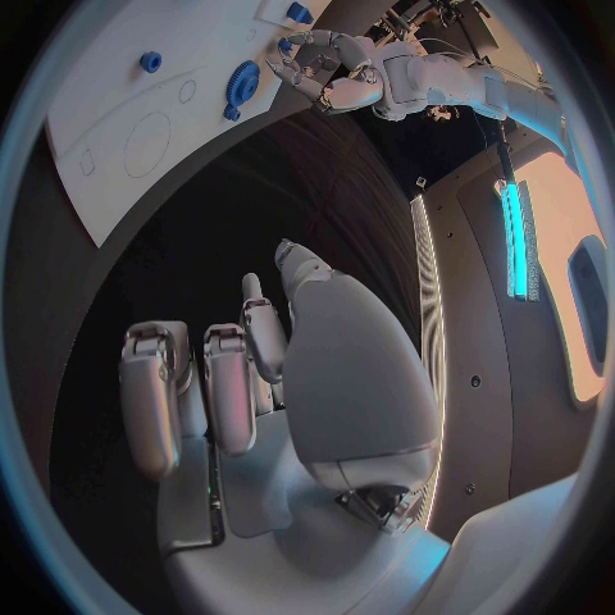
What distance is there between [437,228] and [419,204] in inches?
25.67

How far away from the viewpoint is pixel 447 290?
1490 mm

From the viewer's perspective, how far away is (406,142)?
1762mm

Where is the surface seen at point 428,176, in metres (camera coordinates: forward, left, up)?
(1.987, -1.957, 1.636)

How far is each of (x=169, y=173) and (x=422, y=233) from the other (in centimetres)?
274.5

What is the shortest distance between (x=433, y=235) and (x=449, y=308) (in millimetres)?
921

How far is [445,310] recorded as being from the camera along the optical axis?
1.46m

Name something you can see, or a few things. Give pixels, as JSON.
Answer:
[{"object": "gear", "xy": [241, 89]}]

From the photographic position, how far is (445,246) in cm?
164.7

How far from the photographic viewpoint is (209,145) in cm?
21.3

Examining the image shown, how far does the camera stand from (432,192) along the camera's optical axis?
79.77 inches

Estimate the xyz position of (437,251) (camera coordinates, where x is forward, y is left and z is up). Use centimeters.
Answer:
(174.3, -168.2, 55.0)

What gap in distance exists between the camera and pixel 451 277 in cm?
147.8

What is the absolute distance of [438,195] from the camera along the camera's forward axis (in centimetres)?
190.0
